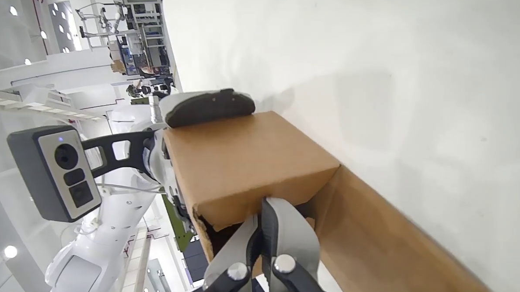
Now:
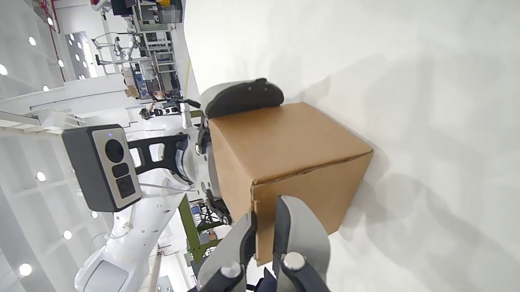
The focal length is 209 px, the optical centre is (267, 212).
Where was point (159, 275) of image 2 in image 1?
[149, 258]
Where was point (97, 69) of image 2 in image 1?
[81, 42]
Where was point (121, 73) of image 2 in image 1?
[107, 46]
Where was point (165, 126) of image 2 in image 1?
[134, 118]
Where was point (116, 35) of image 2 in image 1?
[101, 5]
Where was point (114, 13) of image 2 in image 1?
out of view
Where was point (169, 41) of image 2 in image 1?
[158, 13]
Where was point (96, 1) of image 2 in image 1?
out of view
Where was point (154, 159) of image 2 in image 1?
[118, 157]
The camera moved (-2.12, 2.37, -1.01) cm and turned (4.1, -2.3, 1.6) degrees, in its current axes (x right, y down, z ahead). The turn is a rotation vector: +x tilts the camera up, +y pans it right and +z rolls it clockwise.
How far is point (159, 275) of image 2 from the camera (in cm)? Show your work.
Match in image 1: (149, 258)
Lens distortion: small
With the camera's turn undone = (149, 258) rotated by (-4.1, 2.3, -1.6) degrees = (159, 276)
Disparity in y = 276 - 275 = 1 px, too small to triangulate
Depth ≈ 603.9 cm
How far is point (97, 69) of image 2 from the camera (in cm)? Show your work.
Match in image 1: (81, 42)
Lens distortion: too large to triangulate
Depth ≈ 481.6 cm
